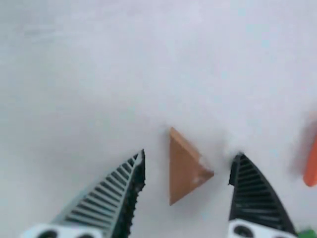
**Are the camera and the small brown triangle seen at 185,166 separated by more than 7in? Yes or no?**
no

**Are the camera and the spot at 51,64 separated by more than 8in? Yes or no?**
no

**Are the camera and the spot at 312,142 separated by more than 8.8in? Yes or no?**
no

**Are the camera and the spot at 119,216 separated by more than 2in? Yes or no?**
yes

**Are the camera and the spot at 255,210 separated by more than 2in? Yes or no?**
yes

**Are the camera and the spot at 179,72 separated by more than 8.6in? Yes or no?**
no

